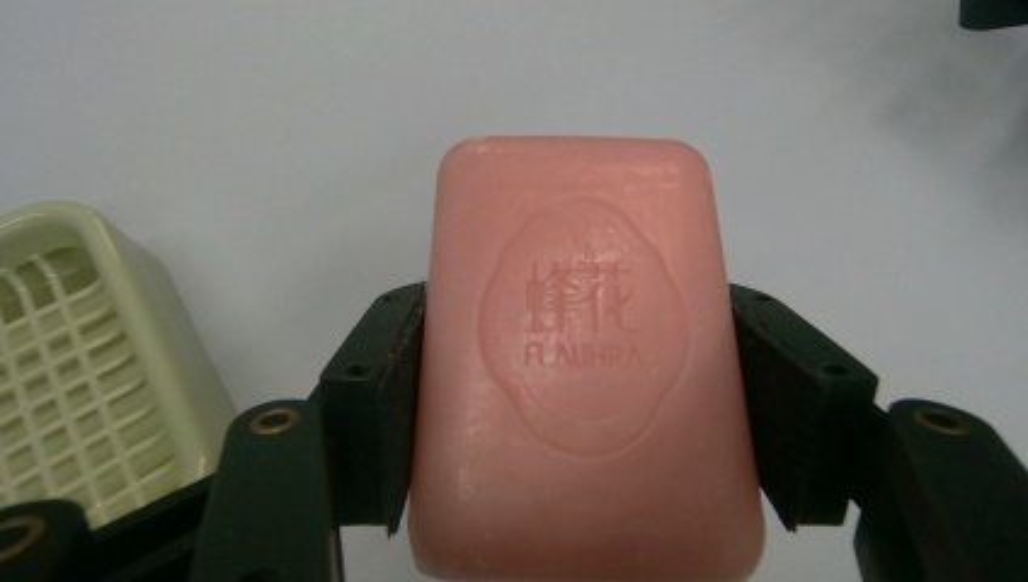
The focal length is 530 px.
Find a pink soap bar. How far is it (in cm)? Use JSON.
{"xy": [587, 474], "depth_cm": 7.4}
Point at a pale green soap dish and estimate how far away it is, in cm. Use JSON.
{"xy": [115, 406], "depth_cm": 15.3}
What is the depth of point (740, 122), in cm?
23.3
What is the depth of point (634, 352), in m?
0.08
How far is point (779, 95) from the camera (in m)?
0.24
